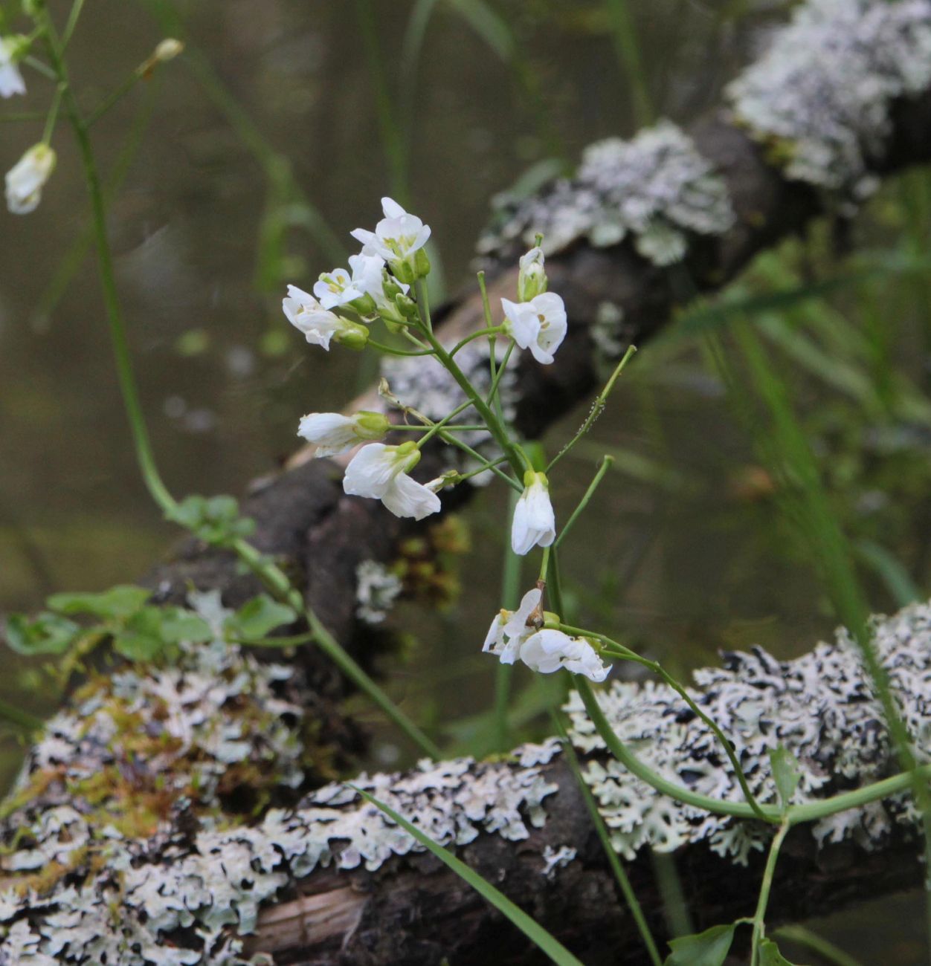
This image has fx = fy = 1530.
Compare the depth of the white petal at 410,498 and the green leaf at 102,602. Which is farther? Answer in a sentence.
Between the green leaf at 102,602 and the white petal at 410,498, the one that lies farther from the camera is the green leaf.
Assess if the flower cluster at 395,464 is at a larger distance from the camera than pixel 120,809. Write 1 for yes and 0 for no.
0
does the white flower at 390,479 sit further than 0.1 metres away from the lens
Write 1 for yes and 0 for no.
1
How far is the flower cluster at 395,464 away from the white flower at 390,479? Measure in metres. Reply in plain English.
Straight-line distance, the flower cluster at 395,464 to the white flower at 390,479: 0.003 metres.
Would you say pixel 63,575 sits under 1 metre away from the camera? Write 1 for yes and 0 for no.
1
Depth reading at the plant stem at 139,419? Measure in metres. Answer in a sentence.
In this image, the depth of the plant stem at 139,419 is roughly 0.443 metres.
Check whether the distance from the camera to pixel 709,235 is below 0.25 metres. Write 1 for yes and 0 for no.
0
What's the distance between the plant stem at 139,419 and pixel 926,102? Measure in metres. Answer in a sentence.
distance from the plant stem at 139,419 to pixel 926,102 is roughly 0.332 metres
